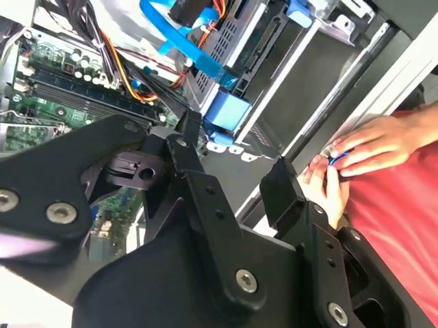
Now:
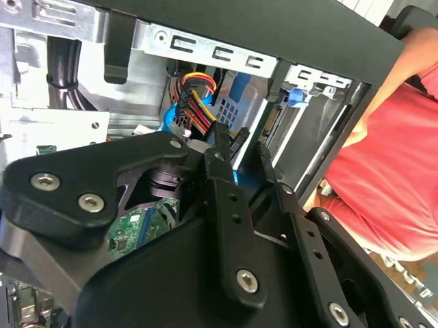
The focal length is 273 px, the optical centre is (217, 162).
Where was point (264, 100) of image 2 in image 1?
[262, 5]
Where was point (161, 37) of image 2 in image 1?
out of view
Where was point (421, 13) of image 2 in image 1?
out of view
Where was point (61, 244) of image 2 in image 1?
on the gripper
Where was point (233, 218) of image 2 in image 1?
on the gripper
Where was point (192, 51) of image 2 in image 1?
out of view
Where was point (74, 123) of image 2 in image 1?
out of view
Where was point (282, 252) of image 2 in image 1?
on the gripper
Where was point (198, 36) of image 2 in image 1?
out of view
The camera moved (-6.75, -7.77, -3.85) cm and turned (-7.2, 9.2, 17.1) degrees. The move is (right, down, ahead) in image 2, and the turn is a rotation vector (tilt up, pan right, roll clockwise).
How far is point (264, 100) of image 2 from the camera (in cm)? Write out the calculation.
Same point in image 1: (262, 5)
Lens distortion: small
Without the rotation = (262, 5) rotated by (7.2, -9.2, -17.1) degrees = (163, -44)
Disparity in y = -44 − 100 = -144 px
Pixels from centre = -44 − 162 = -206 px
Depth = (focal length × move down − pixels from centre × move ahead) / disparity = (273 × (-7.77) − (-206) × (-3.85)) / (-144) = (-2121.21 − 793.1) / (-144) = -2914.31 / (-144) = 20.2 cm
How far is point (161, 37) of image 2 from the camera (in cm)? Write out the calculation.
Same point in image 1: out of view, so can't triangulate
Depth ≈ 10.8 cm
